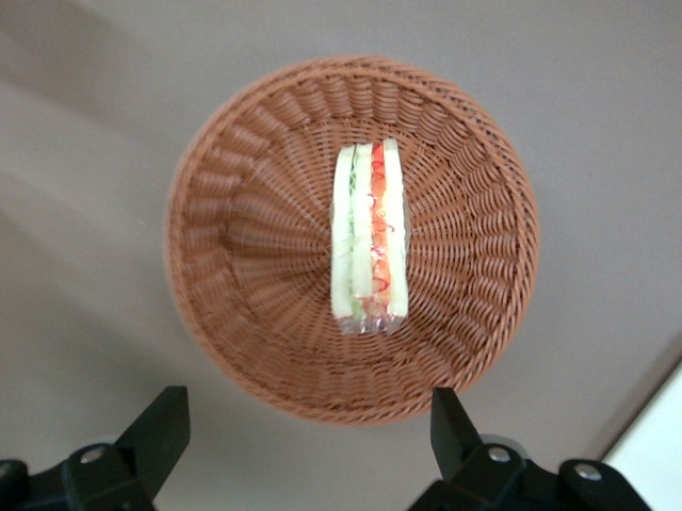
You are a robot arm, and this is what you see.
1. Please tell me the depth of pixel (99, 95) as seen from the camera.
about 36.5 centimetres
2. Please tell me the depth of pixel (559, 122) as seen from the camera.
about 34.8 centimetres
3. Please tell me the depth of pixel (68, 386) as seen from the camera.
about 41.9 centimetres
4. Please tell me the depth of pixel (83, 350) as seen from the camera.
about 41.1 centimetres
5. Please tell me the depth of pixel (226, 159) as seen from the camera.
about 33.6 centimetres
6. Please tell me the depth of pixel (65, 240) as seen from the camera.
about 39.1 centimetres
